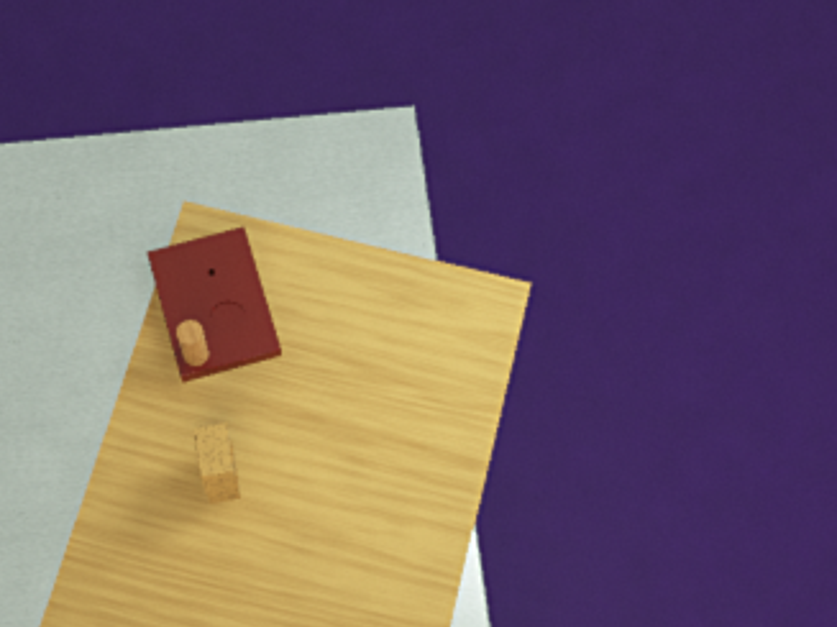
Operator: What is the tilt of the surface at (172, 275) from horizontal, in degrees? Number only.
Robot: 0
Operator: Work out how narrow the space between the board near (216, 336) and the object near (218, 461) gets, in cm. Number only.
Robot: 7.0
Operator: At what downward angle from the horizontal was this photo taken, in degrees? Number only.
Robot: 66
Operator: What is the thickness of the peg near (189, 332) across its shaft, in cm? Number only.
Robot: 2.1
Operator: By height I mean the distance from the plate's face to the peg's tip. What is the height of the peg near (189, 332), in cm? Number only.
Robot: 4.7
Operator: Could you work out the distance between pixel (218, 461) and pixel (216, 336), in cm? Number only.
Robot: 14.7
